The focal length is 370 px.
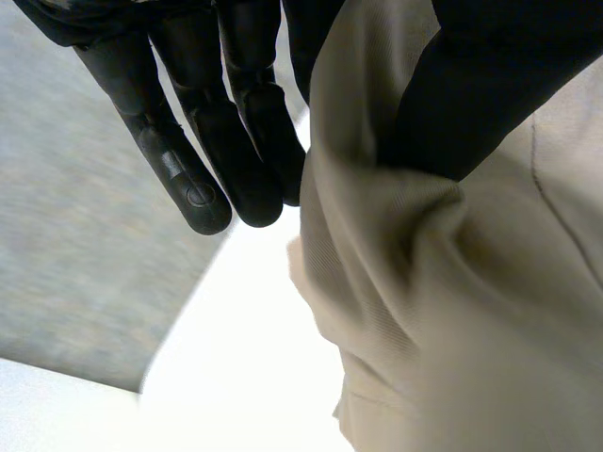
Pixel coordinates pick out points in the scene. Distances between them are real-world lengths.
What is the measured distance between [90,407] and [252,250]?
342 mm

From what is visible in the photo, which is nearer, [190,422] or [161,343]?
[190,422]

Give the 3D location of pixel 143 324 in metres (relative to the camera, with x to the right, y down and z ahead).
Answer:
(-0.278, 0.167, 0.646)

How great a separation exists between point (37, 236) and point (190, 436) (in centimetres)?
36.5

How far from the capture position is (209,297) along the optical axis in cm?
61.3

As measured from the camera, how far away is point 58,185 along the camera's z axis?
54.1cm

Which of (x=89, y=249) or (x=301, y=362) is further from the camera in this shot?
(x=89, y=249)

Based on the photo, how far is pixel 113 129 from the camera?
55.7 centimetres

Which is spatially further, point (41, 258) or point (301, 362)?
point (41, 258)

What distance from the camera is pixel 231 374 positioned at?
453 millimetres

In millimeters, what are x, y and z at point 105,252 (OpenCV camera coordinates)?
(-317, 38, 590)

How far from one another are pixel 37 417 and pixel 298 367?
389 mm

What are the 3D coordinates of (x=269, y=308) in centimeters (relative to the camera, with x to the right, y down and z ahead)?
(-4.0, 9.8, 45.9)

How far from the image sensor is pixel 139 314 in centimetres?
63.8

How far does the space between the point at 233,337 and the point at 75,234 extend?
30.0cm

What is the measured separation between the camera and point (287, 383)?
0.37m

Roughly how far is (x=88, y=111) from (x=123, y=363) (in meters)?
0.42

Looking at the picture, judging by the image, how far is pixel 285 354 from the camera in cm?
39.4

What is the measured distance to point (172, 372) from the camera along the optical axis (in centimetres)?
58.4

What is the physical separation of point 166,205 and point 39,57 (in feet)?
0.86

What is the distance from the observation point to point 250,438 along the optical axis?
1.219 feet
